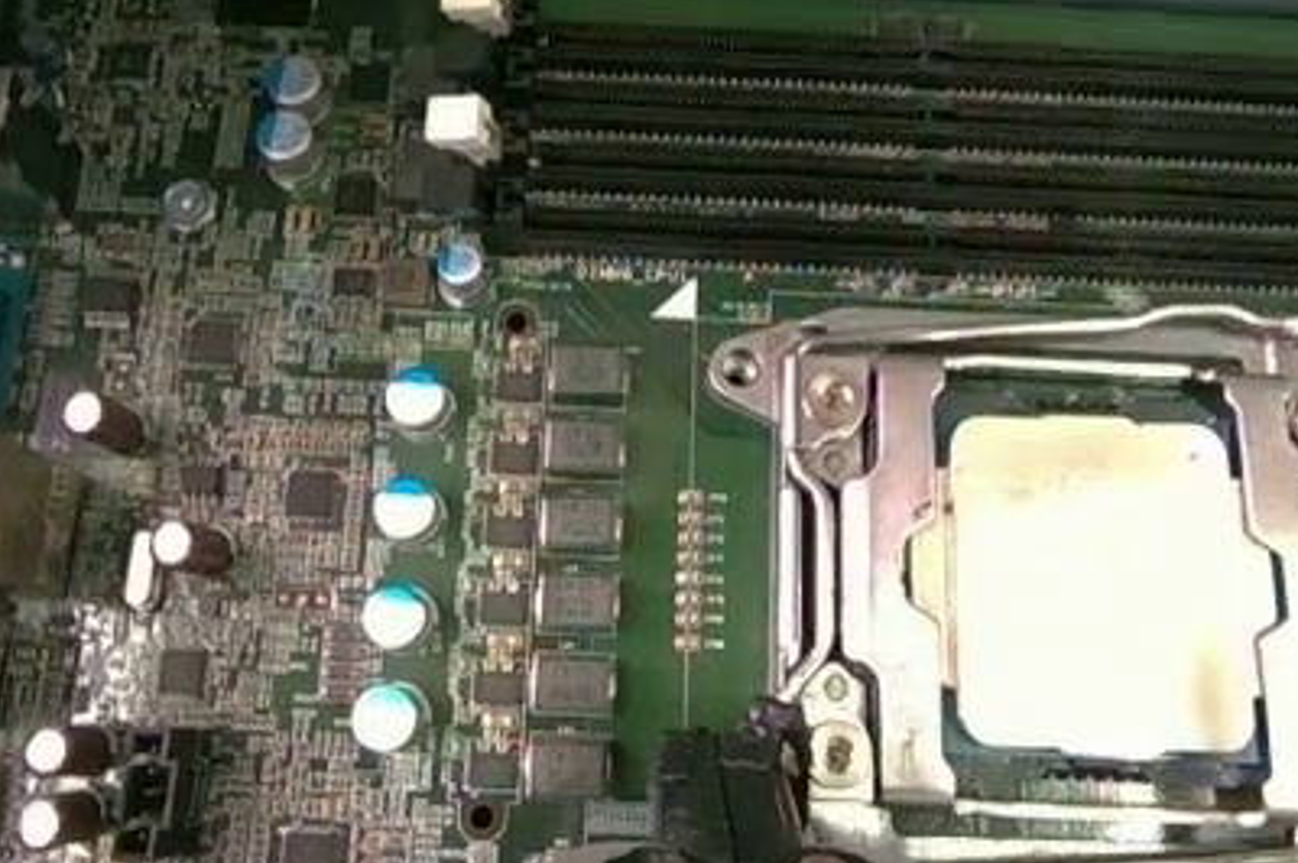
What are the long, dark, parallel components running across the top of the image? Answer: Memory (RAM) slots
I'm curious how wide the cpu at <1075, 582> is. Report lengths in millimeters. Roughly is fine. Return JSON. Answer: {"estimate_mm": 49}
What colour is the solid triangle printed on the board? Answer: The triangle is white.
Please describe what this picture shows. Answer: The picture shows a close view of a green computer motherboard with a processor held in a metal socket frame, memory slots along the top, and numerous capacitors and other small components on the left.
